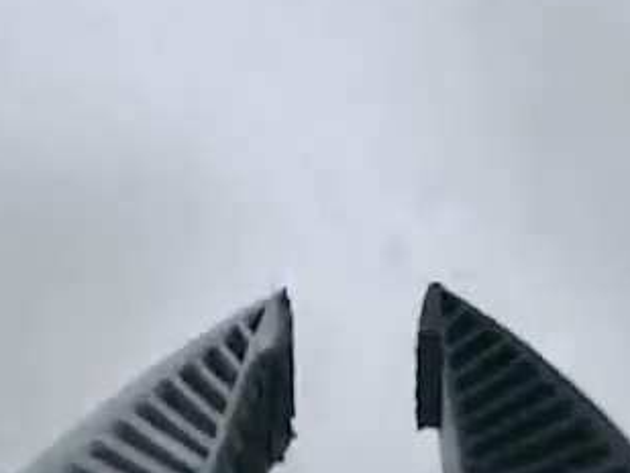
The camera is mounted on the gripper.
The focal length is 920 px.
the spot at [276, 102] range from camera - 22.3 centimeters
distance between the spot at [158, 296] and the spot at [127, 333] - 1.0 centimeters
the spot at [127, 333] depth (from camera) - 20.5 centimeters
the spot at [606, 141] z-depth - 22.6 centimeters
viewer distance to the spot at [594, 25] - 23.5 centimeters
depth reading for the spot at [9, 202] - 21.2 centimeters
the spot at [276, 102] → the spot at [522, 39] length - 6.6 centimeters
